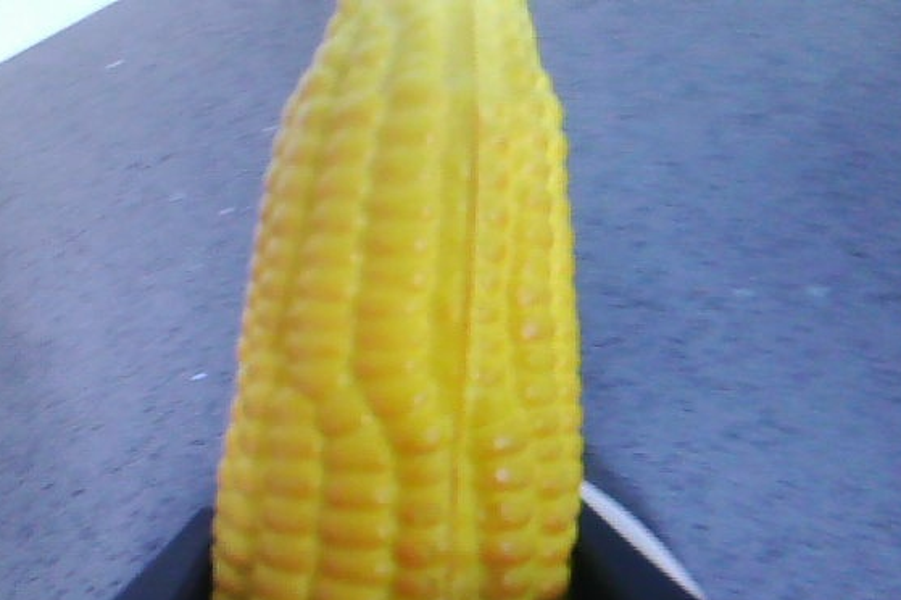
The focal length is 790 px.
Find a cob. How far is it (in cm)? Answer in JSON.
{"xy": [402, 420], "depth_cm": 8.5}
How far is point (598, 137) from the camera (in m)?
0.309
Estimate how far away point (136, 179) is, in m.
0.364
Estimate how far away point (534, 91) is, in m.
0.096
